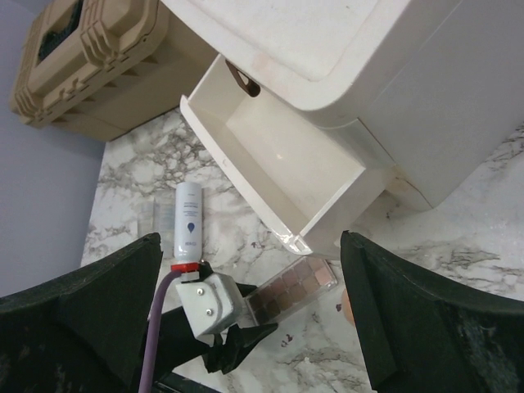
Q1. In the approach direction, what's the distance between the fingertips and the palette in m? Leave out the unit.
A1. 0.099

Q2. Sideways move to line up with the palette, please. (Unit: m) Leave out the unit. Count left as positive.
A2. -0.041

